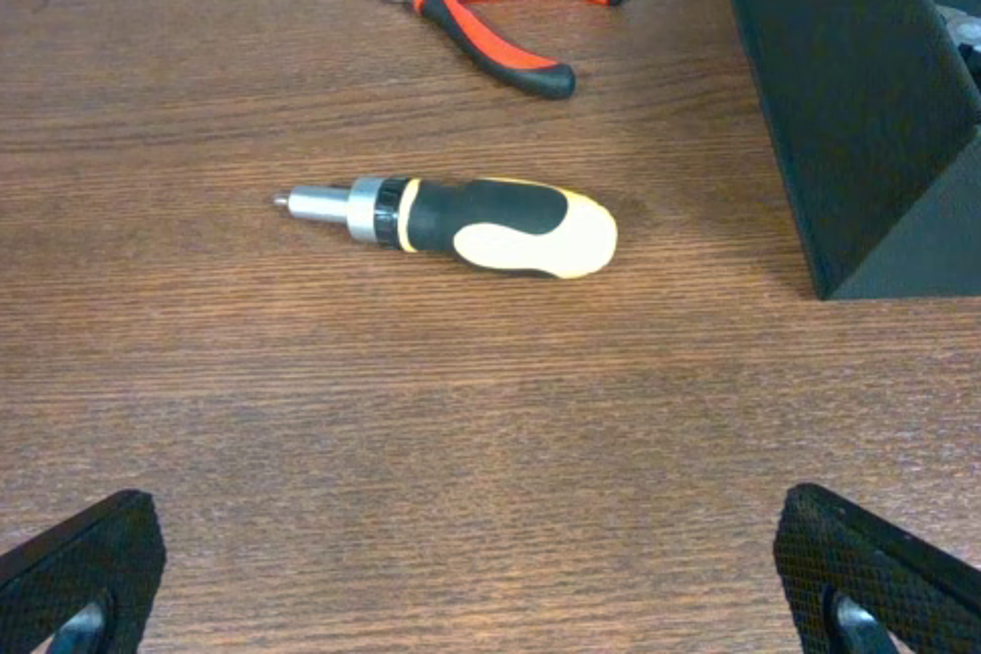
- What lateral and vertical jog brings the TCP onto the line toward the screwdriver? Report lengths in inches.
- 0.5 inches right, then 0.1 inches up.
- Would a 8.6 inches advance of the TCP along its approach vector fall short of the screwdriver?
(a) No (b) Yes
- a
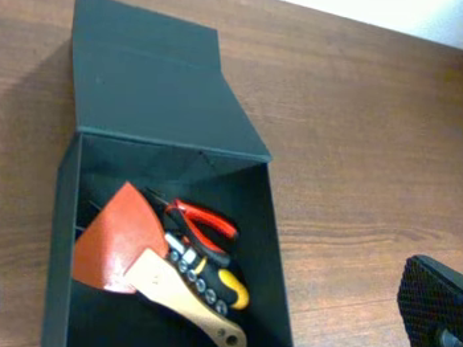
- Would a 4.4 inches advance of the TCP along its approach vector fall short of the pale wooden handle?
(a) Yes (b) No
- a
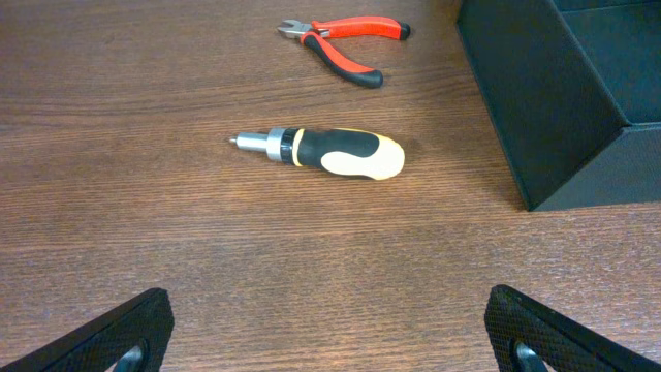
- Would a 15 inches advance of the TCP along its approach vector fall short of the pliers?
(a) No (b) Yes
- a
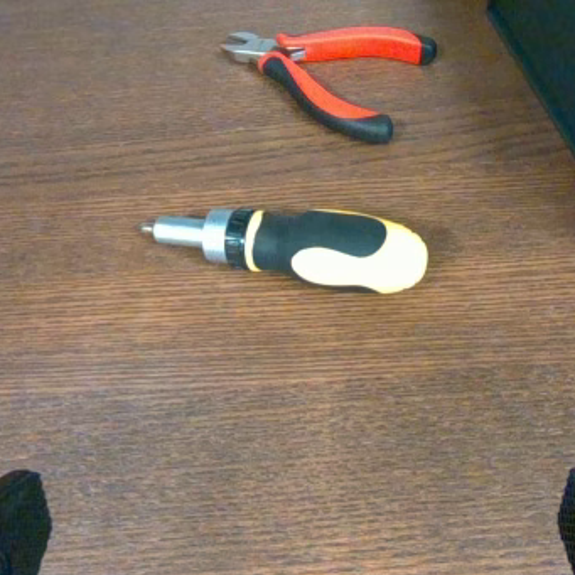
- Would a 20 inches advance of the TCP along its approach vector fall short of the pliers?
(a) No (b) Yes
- a
